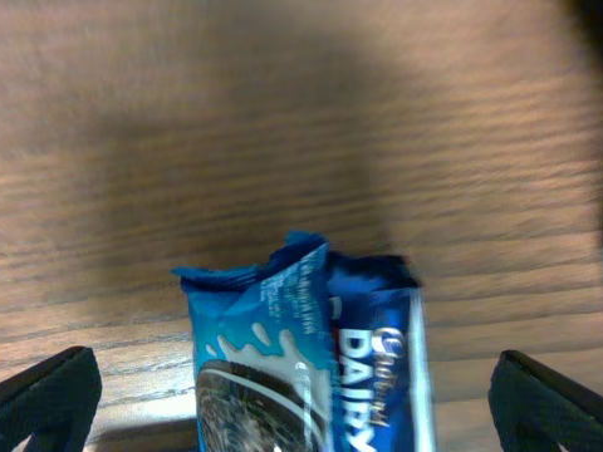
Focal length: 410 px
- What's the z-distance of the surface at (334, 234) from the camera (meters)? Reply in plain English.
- It's roughly 0.157 m from the lens.
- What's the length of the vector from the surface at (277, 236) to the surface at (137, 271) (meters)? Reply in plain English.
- About 0.053 m.
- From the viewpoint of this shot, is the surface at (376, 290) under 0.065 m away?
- No
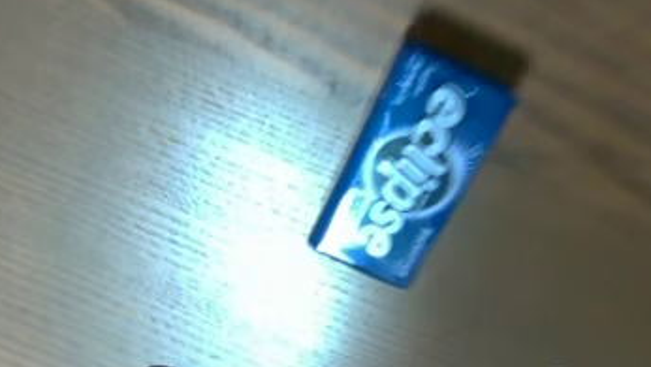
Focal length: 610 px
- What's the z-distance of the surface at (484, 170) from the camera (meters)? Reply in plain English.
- It's roughly 0.215 m from the lens.
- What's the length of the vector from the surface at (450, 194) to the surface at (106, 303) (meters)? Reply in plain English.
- About 0.157 m.
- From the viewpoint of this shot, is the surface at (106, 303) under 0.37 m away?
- Yes
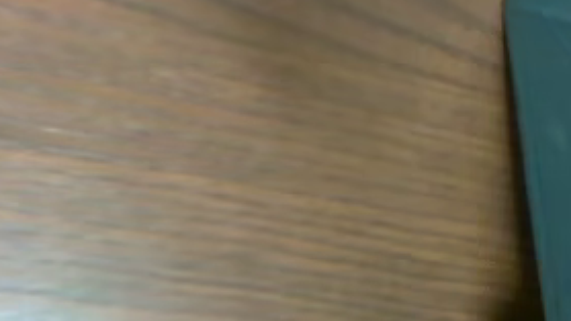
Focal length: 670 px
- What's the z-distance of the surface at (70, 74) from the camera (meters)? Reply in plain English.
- It's roughly 0.238 m from the lens.
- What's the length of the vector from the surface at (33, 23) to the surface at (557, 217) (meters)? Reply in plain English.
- About 0.188 m.
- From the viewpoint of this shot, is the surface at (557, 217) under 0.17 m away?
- No
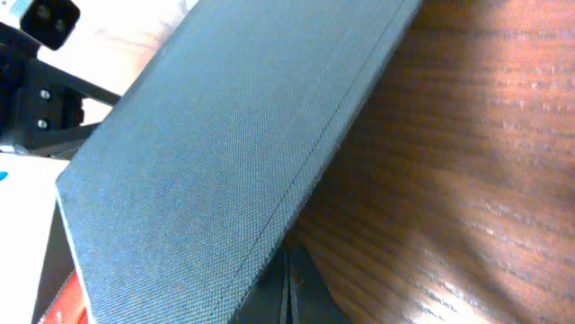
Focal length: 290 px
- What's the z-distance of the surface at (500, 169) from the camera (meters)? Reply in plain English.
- It's roughly 0.090 m from the lens.
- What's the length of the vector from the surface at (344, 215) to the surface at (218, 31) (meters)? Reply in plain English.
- About 0.116 m.
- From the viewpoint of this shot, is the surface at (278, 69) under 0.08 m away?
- No
